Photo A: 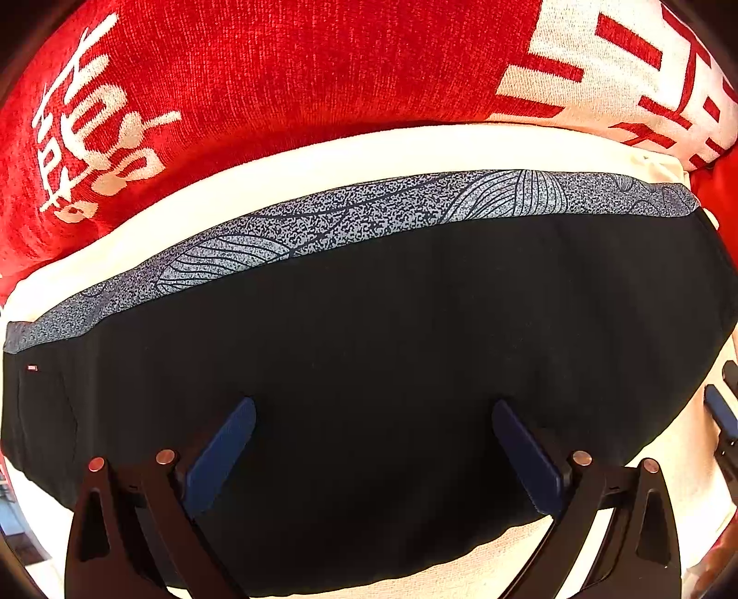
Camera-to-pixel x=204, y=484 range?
6.5 centimetres
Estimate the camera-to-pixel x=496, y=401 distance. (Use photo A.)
11.0 centimetres
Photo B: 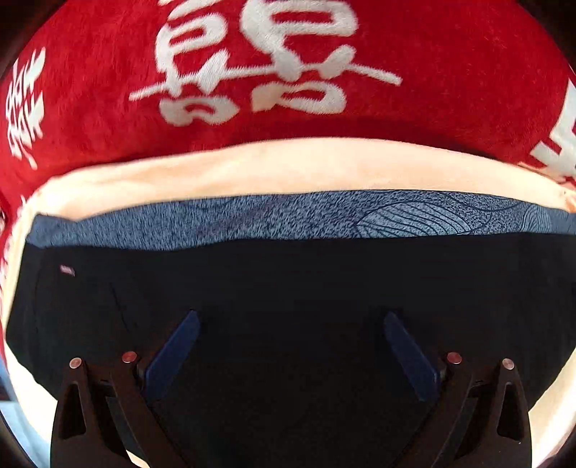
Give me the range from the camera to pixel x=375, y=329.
11.3 centimetres
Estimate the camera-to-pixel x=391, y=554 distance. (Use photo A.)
9.5 centimetres
